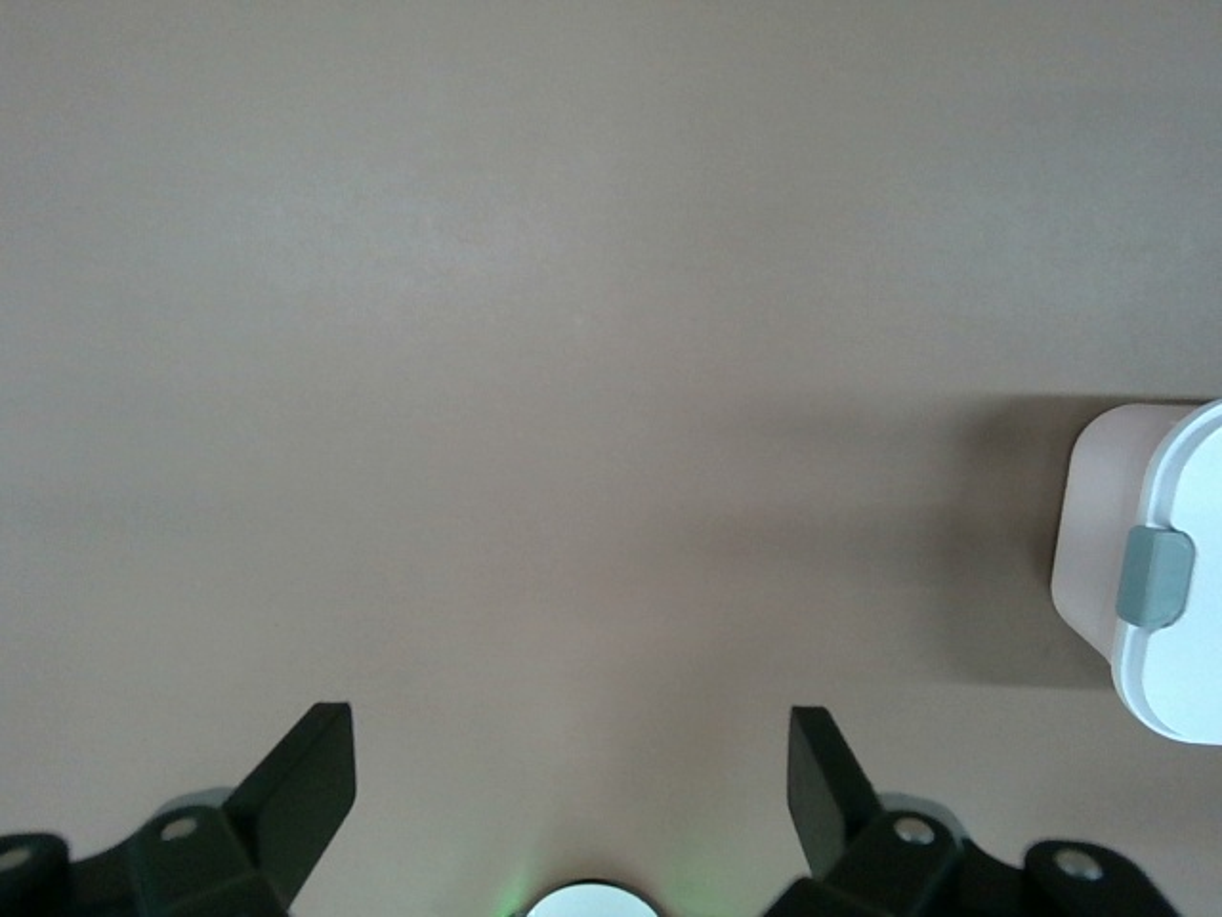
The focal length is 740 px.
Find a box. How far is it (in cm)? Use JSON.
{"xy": [1165, 595], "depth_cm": 46.6}
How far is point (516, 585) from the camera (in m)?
0.648
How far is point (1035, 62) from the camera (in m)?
0.555
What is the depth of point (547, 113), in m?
0.572
